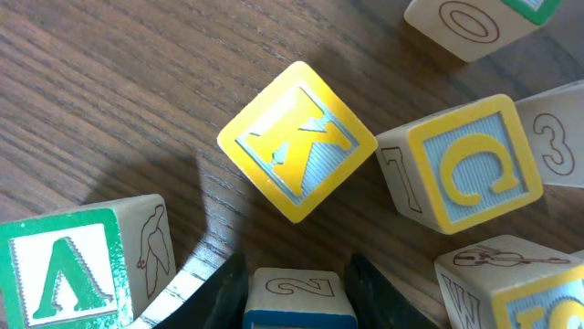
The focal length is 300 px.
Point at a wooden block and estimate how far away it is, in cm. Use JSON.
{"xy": [454, 158], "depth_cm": 7.5}
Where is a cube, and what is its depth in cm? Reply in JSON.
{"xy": [473, 26], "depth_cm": 8.8}
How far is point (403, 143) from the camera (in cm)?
7.8
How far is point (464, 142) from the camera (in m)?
0.076
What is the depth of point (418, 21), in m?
0.101
